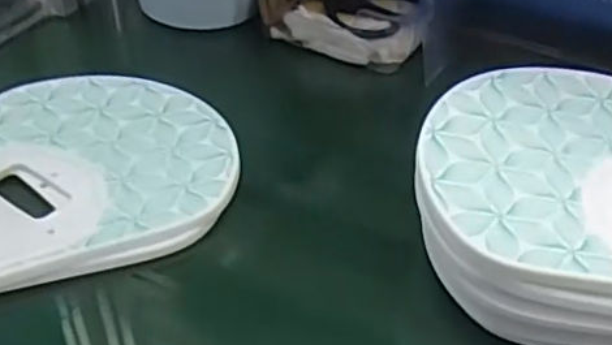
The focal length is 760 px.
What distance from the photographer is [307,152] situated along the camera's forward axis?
0.71 m

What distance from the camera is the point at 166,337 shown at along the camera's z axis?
79.9 centimetres

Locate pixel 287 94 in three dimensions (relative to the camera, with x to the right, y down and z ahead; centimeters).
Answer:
(-1.6, -6.6, 65.9)

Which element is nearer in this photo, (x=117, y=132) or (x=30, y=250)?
(x=30, y=250)

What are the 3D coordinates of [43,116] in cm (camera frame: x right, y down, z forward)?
(-16.3, -3.5, 50.0)

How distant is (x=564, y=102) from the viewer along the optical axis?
1.391ft

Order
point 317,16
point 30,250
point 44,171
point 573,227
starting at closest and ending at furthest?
1. point 573,227
2. point 30,250
3. point 44,171
4. point 317,16

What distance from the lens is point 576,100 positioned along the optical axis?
1.392 ft

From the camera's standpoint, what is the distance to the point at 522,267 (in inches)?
12.82

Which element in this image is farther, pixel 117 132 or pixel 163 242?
pixel 117 132

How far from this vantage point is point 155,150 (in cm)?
47.6

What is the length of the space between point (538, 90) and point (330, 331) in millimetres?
555

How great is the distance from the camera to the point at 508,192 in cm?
36.3

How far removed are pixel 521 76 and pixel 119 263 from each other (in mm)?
247

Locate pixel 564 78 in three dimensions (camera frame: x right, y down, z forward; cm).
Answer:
(15.1, -5.5, 43.8)

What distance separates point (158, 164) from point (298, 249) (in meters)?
0.46

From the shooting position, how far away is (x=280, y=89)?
0.65m

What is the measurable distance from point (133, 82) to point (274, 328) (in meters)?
0.44

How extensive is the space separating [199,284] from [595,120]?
522 millimetres

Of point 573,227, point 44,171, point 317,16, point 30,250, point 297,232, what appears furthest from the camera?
point 297,232

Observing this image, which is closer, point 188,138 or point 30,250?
point 30,250

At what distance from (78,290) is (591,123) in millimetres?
642

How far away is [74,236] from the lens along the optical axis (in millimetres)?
416
